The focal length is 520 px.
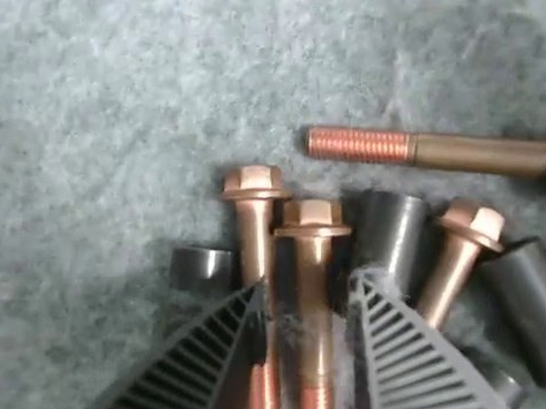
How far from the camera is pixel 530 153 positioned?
0.130 metres

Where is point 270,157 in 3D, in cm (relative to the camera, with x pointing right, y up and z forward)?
(-0.1, 1.3, 14.7)

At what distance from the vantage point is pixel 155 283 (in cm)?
14.6

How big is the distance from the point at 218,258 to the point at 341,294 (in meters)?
0.033

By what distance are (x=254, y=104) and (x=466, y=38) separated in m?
0.061

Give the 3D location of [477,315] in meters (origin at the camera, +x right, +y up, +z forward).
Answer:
(0.054, -0.029, 0.135)

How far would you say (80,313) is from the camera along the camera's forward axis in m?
0.147

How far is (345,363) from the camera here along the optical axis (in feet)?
0.449

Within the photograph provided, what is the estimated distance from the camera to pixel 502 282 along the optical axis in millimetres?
129

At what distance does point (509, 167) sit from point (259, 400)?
87 mm

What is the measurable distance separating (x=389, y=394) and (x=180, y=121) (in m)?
0.097

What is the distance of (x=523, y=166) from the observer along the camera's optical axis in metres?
0.130

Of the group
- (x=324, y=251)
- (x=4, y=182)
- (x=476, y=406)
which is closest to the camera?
(x=476, y=406)

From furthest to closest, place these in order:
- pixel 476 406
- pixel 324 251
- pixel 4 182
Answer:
1. pixel 4 182
2. pixel 324 251
3. pixel 476 406

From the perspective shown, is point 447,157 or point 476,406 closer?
point 476,406

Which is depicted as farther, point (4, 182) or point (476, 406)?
point (4, 182)

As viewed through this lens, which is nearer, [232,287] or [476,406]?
[476,406]

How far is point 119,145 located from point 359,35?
0.075 meters

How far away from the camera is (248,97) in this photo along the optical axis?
0.150 metres

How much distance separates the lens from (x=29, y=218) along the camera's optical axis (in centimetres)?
15.2

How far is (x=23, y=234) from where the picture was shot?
0.497ft

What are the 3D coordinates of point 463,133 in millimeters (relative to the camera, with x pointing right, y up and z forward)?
(52, 19, 142)

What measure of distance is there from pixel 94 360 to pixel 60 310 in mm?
17
